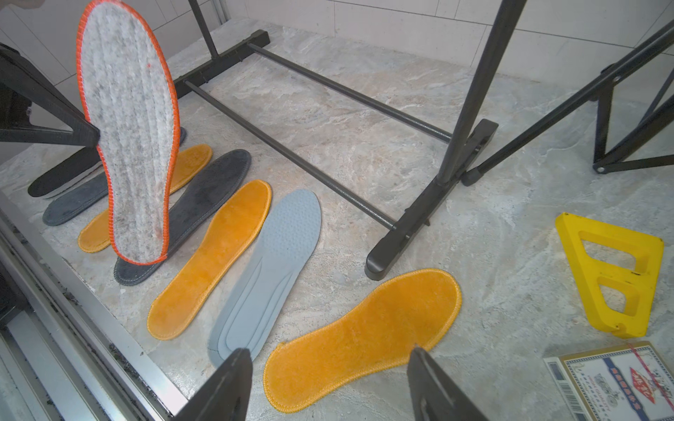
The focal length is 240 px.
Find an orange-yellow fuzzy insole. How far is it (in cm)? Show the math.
Pixel: (405, 314)
Endpoints: (267, 398), (458, 285)
Apparent size = √((458 − 267)² + (398 − 285)²) = 222 px
Physical size ≈ 24.1 cm
Distance from the camera = focal length × physical size ÷ apparent size = 240 × 24.1 ÷ 222 = 26.1 cm
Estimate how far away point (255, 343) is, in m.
0.269
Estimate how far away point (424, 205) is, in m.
0.313
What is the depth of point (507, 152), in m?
0.301
